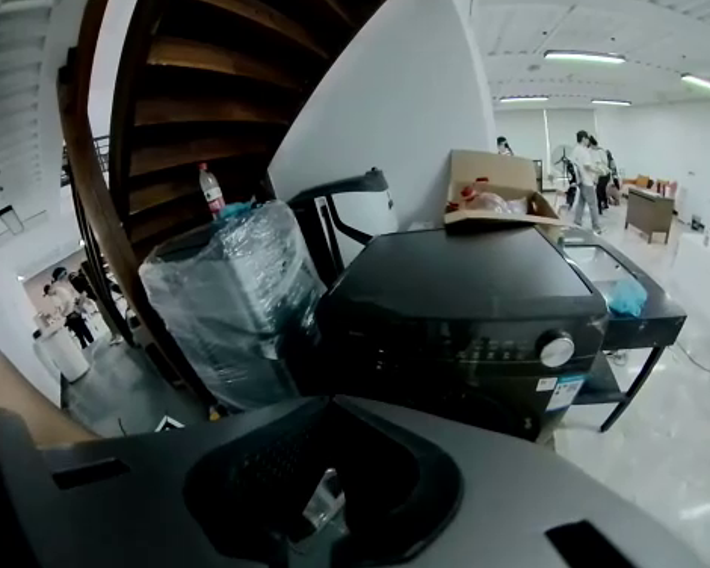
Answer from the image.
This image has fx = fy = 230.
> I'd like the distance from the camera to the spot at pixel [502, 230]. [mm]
Roughly 682 mm from the viewpoint.
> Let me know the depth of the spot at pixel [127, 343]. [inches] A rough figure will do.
That's 86 in.
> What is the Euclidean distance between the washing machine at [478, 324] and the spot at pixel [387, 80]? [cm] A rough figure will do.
Around 164 cm.
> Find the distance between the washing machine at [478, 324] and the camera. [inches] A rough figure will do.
It's about 14 in away.
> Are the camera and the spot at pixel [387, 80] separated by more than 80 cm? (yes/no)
Yes
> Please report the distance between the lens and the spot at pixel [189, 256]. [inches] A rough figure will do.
It's 24 in away.
